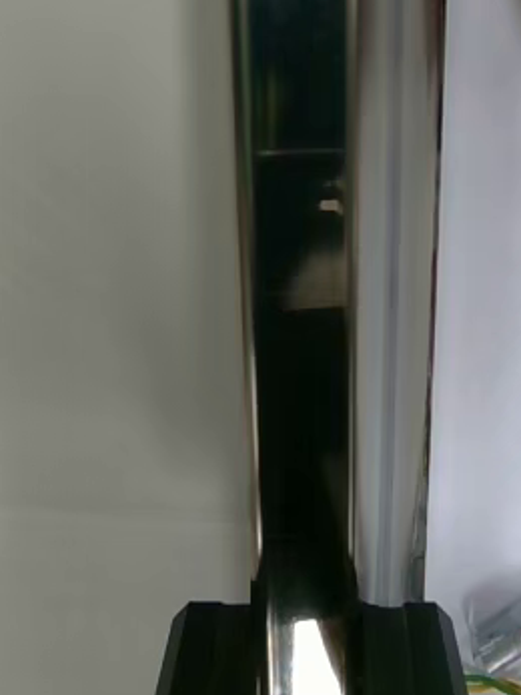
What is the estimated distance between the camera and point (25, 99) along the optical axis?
108 millimetres

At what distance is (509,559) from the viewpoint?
0.458ft

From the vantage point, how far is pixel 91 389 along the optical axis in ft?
0.415

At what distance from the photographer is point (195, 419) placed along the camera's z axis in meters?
0.127

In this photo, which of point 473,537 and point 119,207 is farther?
point 473,537

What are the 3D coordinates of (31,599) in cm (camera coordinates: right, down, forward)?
(-3.9, 4.3, 14.4)

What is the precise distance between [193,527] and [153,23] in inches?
3.15

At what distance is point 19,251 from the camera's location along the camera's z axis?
11.8 centimetres

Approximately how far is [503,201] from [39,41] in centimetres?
6.9

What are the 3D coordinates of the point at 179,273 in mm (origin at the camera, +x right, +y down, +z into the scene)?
(-12, -11, 117)

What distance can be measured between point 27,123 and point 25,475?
0.057 meters

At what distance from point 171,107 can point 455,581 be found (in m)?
0.094

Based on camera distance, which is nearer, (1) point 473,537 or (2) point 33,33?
(2) point 33,33

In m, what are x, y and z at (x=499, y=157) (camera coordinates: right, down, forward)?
(0.035, -0.028, 0.111)

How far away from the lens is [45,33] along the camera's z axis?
0.104 meters

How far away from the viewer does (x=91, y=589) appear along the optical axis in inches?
5.60

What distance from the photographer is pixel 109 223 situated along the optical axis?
11.5 centimetres

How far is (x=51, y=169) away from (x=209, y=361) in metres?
0.037

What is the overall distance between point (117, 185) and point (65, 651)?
3.35 inches

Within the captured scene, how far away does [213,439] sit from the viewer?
0.129 m
